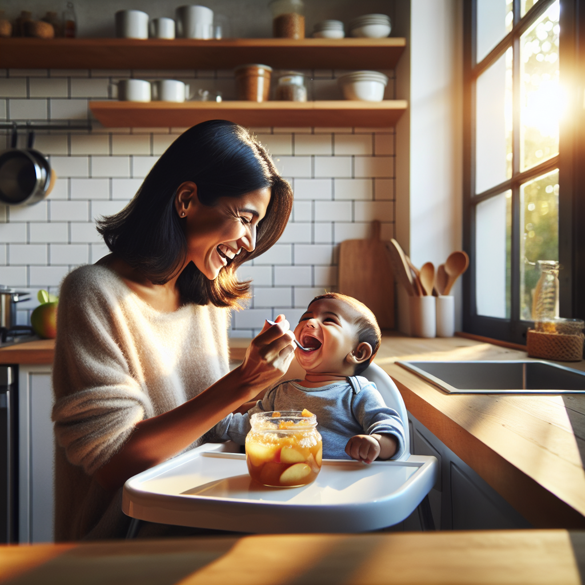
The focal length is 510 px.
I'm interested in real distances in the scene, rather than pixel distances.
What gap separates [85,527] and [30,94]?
2.54 metres

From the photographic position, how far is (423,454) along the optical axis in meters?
1.37

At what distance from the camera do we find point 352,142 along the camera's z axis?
9.36 ft

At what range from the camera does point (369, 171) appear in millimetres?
2865

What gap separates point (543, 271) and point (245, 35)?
6.73 ft

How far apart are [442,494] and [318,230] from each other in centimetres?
187

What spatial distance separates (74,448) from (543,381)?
130 centimetres

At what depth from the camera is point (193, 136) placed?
1.15 m

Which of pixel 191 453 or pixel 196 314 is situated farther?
pixel 196 314

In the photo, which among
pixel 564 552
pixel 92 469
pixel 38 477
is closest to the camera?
pixel 564 552

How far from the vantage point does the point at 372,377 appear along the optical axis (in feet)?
3.94

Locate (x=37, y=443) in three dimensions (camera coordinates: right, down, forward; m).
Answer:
(-1.06, 0.62, 2.12)

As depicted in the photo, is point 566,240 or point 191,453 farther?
point 566,240

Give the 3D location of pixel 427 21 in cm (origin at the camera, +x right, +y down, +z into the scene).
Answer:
(69, -138, 261)

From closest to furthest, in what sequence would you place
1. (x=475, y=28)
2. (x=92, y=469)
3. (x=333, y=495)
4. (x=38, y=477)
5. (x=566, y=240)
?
(x=333, y=495) < (x=92, y=469) < (x=566, y=240) < (x=38, y=477) < (x=475, y=28)

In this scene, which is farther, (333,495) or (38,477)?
(38,477)

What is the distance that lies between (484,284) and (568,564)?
2342 mm

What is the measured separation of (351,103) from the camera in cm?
254

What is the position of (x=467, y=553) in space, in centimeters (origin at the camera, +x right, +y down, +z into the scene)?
(13, 20, 39)

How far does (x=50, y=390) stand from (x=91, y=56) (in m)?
1.70

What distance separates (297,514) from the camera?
27.1 inches

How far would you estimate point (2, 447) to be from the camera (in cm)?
209

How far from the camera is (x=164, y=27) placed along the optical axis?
254cm
